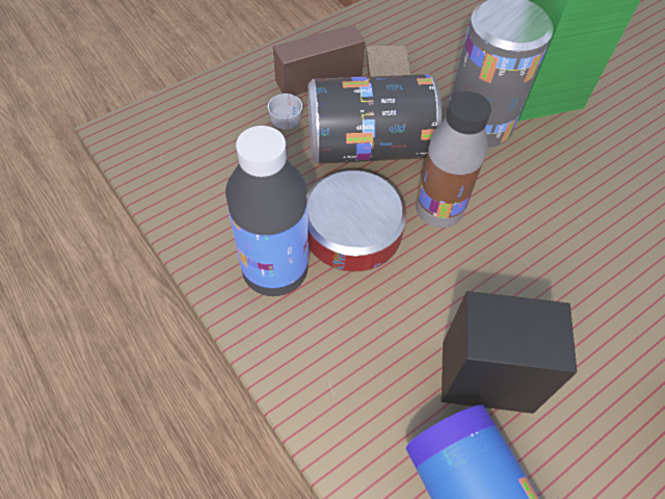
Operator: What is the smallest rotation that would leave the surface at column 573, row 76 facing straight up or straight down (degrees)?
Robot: 90
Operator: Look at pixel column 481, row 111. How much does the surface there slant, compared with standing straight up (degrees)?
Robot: 90
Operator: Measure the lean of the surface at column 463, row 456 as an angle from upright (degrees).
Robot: 76
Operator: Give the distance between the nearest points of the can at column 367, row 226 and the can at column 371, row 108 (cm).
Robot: 1.5
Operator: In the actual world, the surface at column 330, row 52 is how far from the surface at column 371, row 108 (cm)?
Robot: 10.9
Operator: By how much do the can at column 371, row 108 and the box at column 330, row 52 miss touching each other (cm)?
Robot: 3.8
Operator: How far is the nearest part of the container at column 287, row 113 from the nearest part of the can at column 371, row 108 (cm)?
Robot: 1.0
